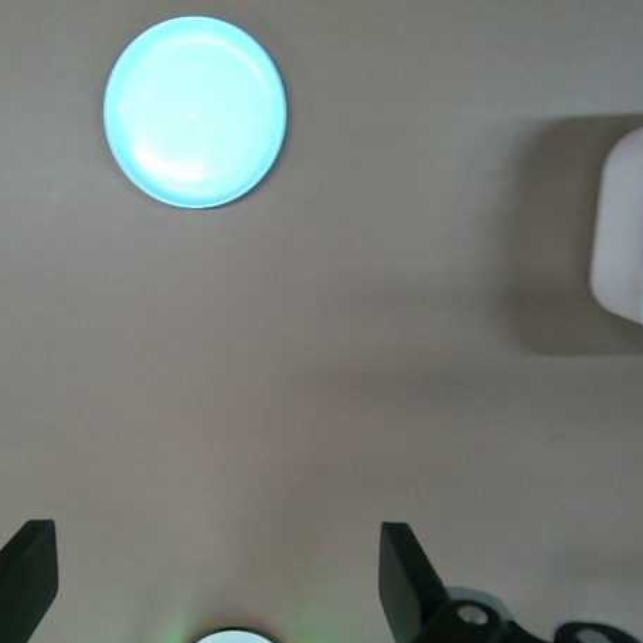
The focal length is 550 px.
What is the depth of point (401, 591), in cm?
12.7
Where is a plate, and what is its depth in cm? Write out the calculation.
Location: (196, 95)
Edges: (104, 112), (285, 112)
Span in pixels = 285 - 104 = 181 px
Real span ~ 18.6 cm
Depth = focal length * real span / span in pixels = 550 * 18.6 / 181 = 56.5 cm
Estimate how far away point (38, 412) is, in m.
0.656
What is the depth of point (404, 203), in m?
0.593
